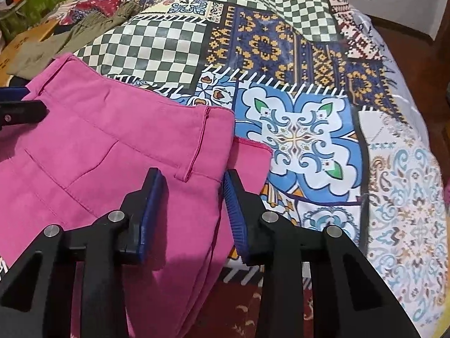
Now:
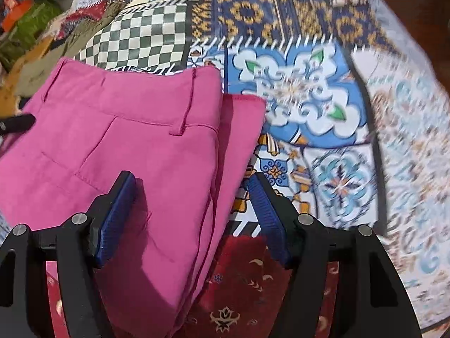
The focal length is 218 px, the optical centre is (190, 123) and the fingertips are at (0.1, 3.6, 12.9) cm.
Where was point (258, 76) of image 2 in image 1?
[264, 117]
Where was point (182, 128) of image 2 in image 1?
[188, 174]
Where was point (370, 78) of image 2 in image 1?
[373, 141]
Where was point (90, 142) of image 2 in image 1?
[86, 161]
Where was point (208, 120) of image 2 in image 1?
[216, 171]
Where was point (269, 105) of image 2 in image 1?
[273, 153]
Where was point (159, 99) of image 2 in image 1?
[167, 133]
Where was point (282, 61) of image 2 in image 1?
[290, 106]
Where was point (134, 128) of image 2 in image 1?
[137, 159]
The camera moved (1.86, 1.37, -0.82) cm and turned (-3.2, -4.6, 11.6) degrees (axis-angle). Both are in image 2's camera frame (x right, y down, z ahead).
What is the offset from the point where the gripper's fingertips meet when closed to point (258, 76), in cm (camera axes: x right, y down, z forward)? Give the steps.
Match in image 1: (264, 117)
Lens distortion: small
With the camera's turn undone = (264, 117) rotated by (3.2, 4.6, -11.6) degrees = (280, 87)
Shift in x = 280 - 258 = 22 px
Pixels from centre = 280 - 190 = 90 px
Depth = (focal length × move right - pixels from centre × move ahead) / shift = (218 × 1.86 - 90 × (-0.82)) / 22 = (405.48 - (-73.8)) / 22 = 479.28 / 22 = 21.8 cm
Right of the camera ≈ 7.1 cm
Down from the camera ≈ -4.9 cm
From the fingertips = (right, down, depth) - fingertips = (7.1, -4.9, 21.8) - (0.1, 3.6, 12.9) = (7.0, -8.5, 8.9) cm
Would the fingertips close on that exact spot? no
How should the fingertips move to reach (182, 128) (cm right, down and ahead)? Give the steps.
Match in image 1: (188, 174)
Lens distortion: small
With the camera's turn undone = (188, 174) rotated by (3.2, 4.6, -11.6) degrees = (214, 159)
Shift in x = 214 - 182 = 32 px
Pixels from centre = 214 - 190 = 24 px
Depth = (focal length × move right - pixels from centre × move ahead) / shift = (218 × 1.86 - 24 × (-0.82)) / 32 = (405.48 - (-19.68)) / 32 = 425.16 / 32 = 13.3 cm
Right of the camera = (x - centre x) × depth / focal length = (182 - 190) × 13.3 / 218 = -0.5 cm
Down from the camera = (y - centre y) × depth / focal length = (128 - 123) × 13.3 / 218 = 0.3 cm
From the fingertips = (right, down, depth) - fingertips = (-0.5, 0.3, 13.3) - (0.1, 3.6, 12.9) = (-0.6, -3.3, 0.4) cm
Would the fingertips close on that exact spot? no
